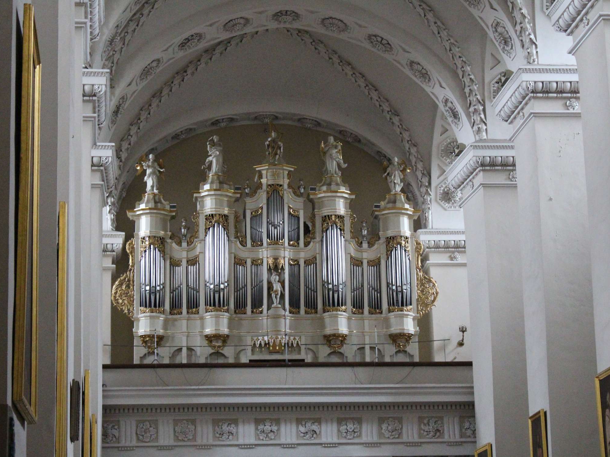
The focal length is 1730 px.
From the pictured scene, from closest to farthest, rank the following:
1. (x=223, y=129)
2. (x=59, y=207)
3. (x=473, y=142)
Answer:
(x=59, y=207)
(x=473, y=142)
(x=223, y=129)

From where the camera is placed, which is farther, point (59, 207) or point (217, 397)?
point (217, 397)

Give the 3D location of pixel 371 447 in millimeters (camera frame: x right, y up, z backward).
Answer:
(957, -3142, -24776)

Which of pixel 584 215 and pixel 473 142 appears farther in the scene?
pixel 473 142

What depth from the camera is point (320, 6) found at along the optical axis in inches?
1073

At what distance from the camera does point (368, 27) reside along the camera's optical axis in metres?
27.1

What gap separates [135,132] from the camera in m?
30.1

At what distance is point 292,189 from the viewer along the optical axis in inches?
1151

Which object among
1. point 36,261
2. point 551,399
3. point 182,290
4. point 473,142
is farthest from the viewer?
point 182,290

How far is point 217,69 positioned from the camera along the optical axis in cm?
3091

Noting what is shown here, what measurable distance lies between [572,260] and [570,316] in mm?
679

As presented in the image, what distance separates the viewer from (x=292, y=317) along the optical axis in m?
27.9

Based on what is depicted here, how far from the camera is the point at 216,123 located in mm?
32702

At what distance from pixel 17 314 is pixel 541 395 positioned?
13392 mm

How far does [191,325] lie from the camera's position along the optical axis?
27694 millimetres

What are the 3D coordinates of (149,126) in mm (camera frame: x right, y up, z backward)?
(-2843, 1864, -31622)

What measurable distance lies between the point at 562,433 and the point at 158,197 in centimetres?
1197

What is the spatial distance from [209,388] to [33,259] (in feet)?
56.8

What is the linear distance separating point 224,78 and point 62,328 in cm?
2194

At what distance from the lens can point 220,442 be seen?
2451 cm

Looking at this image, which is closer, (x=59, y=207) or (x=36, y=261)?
(x=36, y=261)

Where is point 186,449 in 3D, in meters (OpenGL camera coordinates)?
(-1.67, -3.13, -24.36)

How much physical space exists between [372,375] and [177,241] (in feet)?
15.6
